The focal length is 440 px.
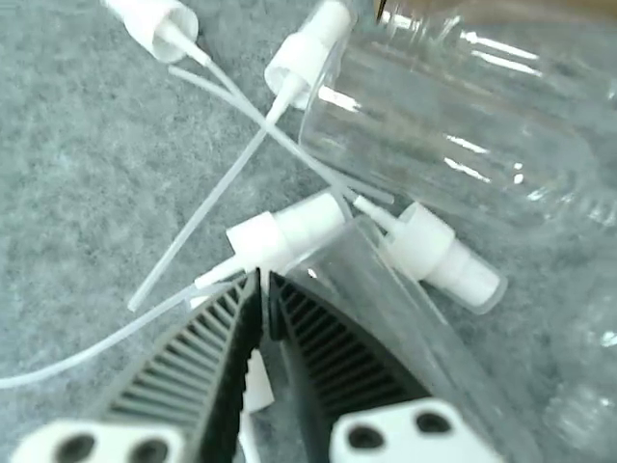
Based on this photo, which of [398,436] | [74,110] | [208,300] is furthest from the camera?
[74,110]

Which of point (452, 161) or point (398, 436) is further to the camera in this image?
point (452, 161)

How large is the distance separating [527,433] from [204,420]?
119 millimetres

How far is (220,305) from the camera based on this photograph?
0.115 meters

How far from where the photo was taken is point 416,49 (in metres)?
0.153

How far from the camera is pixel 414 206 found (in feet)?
0.480

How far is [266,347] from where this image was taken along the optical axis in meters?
0.139

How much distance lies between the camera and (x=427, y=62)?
5.99 inches

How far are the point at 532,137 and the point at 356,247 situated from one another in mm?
70

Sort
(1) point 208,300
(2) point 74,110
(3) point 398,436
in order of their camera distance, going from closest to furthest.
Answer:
1. (3) point 398,436
2. (1) point 208,300
3. (2) point 74,110

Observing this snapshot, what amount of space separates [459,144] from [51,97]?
5.72 inches

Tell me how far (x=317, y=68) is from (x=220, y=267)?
0.075 m

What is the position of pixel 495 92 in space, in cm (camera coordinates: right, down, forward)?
(6.7, -4.7, 15.1)

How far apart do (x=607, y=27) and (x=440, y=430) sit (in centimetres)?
16.2

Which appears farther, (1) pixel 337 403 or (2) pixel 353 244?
(2) pixel 353 244

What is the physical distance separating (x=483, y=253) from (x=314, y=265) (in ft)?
0.201

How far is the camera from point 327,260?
5.48 inches

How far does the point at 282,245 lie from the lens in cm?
14.1

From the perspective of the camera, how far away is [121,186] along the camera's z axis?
15.6cm

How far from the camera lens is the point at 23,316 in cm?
14.9

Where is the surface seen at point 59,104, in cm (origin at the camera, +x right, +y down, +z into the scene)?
(-8.8, -4.5, 16.0)

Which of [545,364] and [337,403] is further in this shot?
[545,364]

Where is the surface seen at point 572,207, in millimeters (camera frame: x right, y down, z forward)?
(90, -7, 146)
